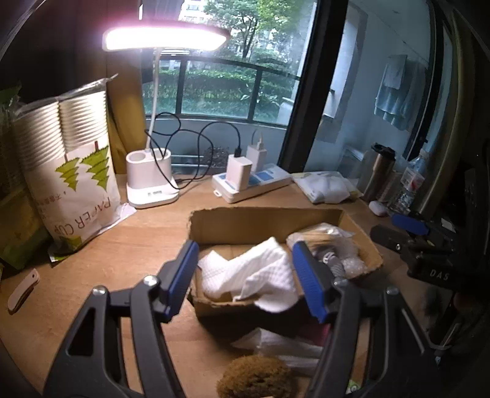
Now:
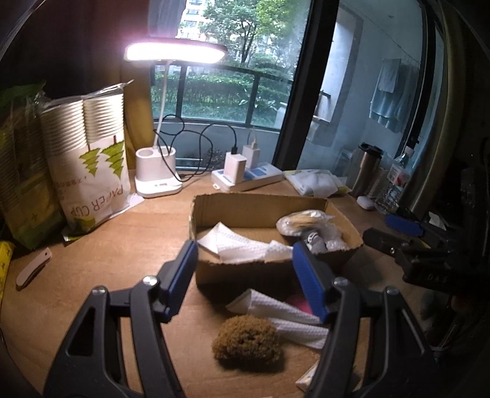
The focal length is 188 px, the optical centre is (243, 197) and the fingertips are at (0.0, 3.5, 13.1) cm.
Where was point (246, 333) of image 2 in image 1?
[255, 377]
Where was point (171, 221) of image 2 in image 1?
[167, 237]
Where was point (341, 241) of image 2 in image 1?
[358, 259]
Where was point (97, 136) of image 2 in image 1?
[77, 143]
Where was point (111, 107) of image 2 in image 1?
[91, 108]
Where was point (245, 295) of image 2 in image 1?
[253, 334]
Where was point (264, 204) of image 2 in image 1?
[273, 217]
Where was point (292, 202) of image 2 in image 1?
[305, 215]
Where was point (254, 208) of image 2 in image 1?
[261, 223]
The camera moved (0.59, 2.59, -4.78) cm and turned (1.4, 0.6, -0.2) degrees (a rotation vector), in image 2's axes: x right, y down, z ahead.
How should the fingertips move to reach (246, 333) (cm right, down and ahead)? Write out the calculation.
Match in image 1: (255, 377)
Lens distortion: too large to triangulate
Depth by eye ≈ 15.4 cm
Right of the camera ≈ 0.3 cm
Down from the camera ≈ 13.8 cm
From the fingertips = (right, down, depth) − fingertips = (0.3, 13.8, 15.4) − (0.0, 3.5, 13.1) = (0.3, 10.3, 2.3) cm
Between the fingers? no
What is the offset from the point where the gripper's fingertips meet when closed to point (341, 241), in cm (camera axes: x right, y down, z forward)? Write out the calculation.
Match in image 1: (358, 259)
Lens distortion: too large to triangulate
Depth by eye ≈ 28.7 cm
Right of the camera ≈ 17.0 cm
Down from the camera ≈ 7.6 cm
From the fingertips = (right, down, depth) − fingertips = (17.0, 7.6, 28.7) − (0.0, 3.5, 13.1) = (17.0, 4.1, 15.6) cm
Between the fingers? no
